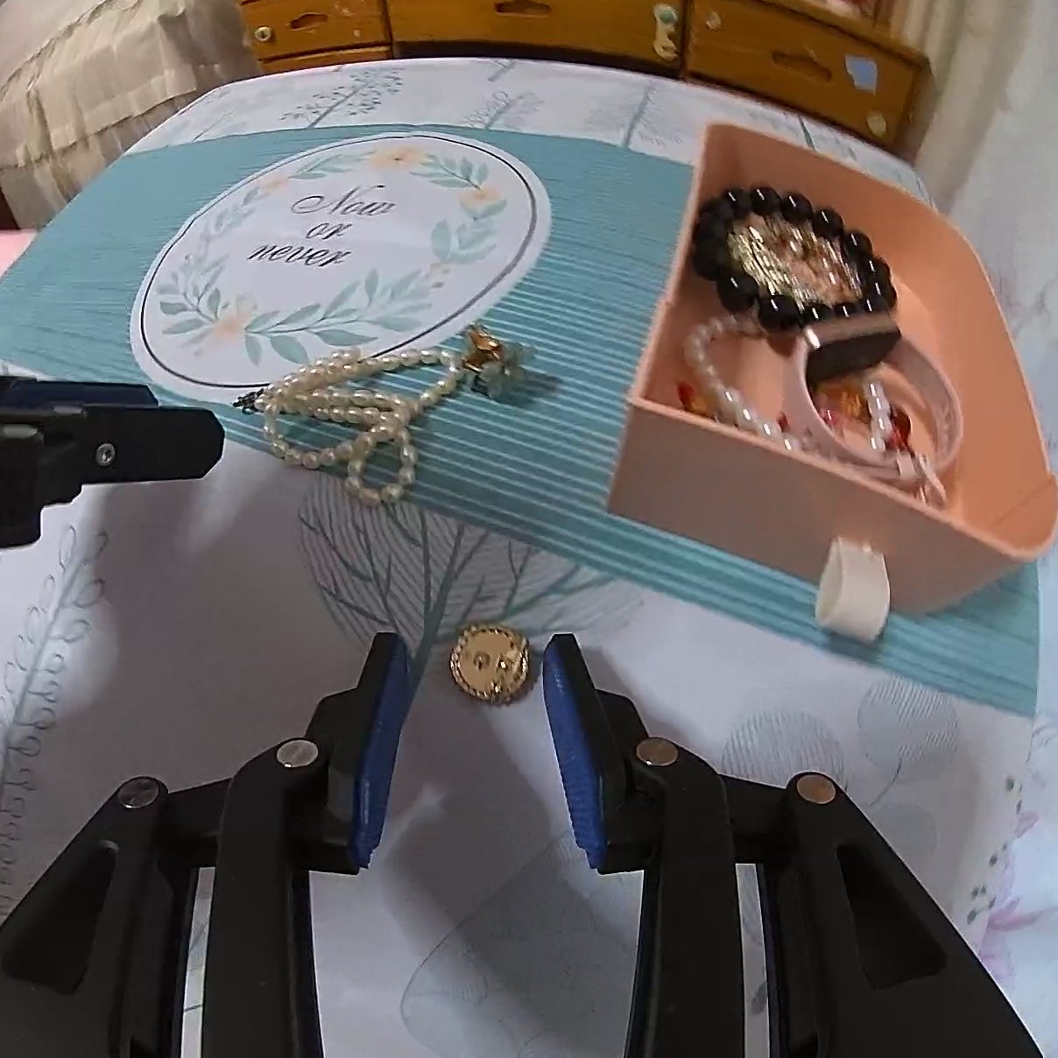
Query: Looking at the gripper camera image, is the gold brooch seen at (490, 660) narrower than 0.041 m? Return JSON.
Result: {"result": true}
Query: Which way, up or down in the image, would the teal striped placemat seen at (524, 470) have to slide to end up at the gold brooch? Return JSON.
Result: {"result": "down"}
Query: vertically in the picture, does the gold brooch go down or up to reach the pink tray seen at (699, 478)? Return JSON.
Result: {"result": "up"}
